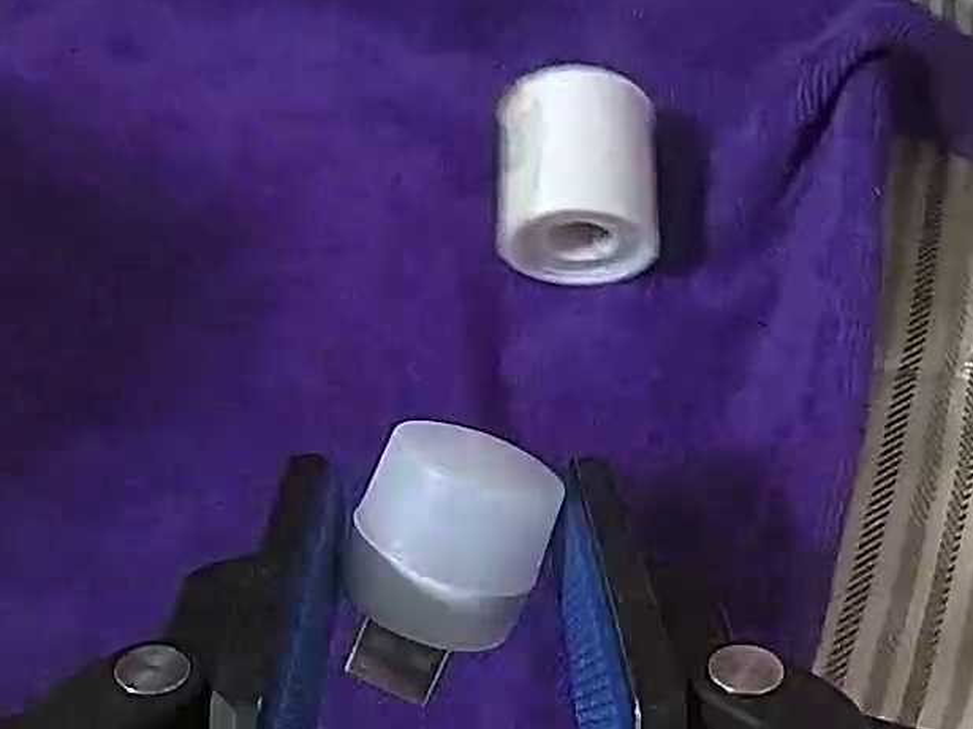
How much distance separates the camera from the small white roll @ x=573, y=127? 0.174 m
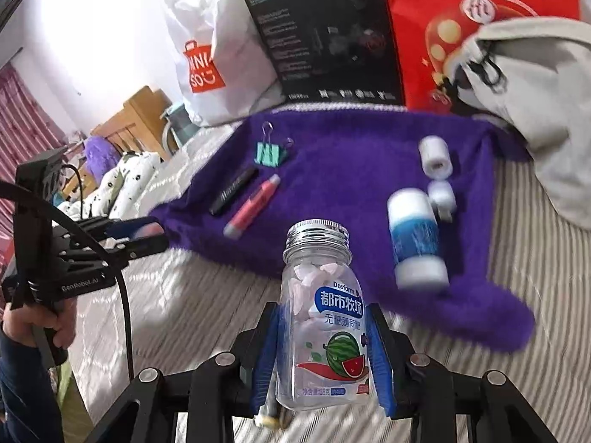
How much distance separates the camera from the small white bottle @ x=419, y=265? 0.155 m
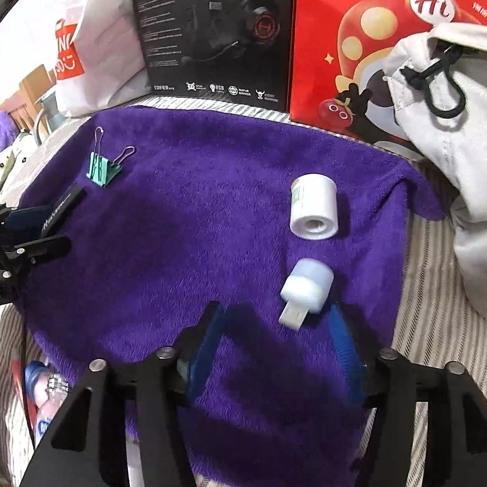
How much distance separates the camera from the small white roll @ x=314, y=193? 0.136 m
